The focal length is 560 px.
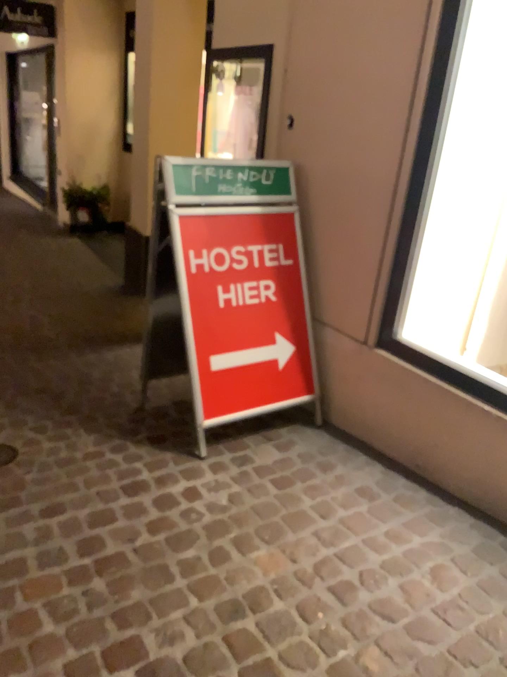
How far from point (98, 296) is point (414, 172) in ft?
9.34

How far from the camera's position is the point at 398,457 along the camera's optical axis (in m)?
2.27

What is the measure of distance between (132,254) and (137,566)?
3312mm

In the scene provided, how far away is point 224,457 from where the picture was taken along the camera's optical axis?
2.28 meters

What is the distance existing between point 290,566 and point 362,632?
284 mm

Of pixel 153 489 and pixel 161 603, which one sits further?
pixel 153 489

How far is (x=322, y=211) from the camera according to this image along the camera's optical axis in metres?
2.46

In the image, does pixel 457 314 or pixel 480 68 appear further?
pixel 457 314

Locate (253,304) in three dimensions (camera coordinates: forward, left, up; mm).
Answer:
(2395, -4, 114)

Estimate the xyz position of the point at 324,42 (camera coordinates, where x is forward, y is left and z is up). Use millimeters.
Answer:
(2334, -299, 1192)

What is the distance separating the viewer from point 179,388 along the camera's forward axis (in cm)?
283

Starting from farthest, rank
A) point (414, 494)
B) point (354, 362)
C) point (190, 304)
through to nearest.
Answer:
point (354, 362) → point (190, 304) → point (414, 494)

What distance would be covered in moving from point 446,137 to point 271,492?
58.2 inches

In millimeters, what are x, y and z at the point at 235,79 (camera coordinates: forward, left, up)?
(3133, 97, 1395)

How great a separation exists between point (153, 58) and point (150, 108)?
35cm

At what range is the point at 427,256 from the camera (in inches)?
90.0

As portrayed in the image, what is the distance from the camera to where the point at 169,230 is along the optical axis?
2221 millimetres

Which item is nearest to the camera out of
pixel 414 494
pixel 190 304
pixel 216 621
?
pixel 216 621

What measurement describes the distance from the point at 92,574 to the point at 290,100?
6.81 feet

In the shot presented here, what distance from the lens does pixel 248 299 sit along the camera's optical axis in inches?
93.7

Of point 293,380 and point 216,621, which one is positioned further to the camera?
point 293,380

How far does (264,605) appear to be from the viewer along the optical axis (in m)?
1.55

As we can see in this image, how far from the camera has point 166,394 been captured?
110 inches
